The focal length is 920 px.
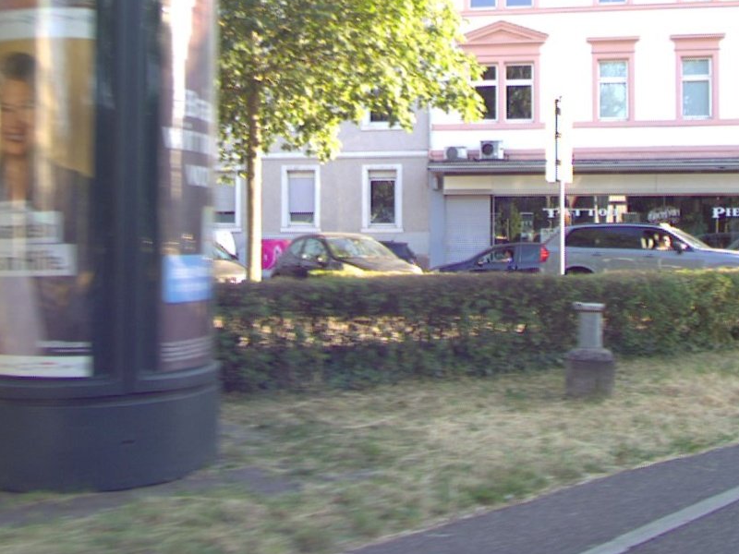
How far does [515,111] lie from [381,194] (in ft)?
21.9

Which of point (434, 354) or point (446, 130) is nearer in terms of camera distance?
point (434, 354)

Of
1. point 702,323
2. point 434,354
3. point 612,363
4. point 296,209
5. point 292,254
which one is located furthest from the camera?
point 296,209

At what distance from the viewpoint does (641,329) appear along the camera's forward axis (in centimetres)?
965

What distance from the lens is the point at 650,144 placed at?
101 ft

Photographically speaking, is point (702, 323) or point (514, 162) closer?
point (702, 323)

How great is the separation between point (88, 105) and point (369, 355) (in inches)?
149

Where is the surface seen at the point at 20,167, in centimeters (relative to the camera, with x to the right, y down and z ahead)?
(-182, -55, 465)

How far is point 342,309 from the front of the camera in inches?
310

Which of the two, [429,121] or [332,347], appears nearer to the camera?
[332,347]

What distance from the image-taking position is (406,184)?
3198cm

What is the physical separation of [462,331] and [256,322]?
1880mm

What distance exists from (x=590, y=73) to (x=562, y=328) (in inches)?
940

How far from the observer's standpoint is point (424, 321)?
796 centimetres

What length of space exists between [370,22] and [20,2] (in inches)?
355

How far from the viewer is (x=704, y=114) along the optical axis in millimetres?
31326

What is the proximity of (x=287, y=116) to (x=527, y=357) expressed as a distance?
9.08 m

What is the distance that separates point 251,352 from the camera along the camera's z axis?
7.50 m

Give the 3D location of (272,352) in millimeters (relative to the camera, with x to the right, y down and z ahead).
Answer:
(-819, 597, 7622)

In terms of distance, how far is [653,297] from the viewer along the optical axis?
31.6ft

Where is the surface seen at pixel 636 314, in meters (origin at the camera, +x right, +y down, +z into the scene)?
(2.72, 0.36, 9.67)

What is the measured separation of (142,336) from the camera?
15.8ft

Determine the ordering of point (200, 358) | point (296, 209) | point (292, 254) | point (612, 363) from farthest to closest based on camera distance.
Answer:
point (296, 209) → point (292, 254) → point (612, 363) → point (200, 358)
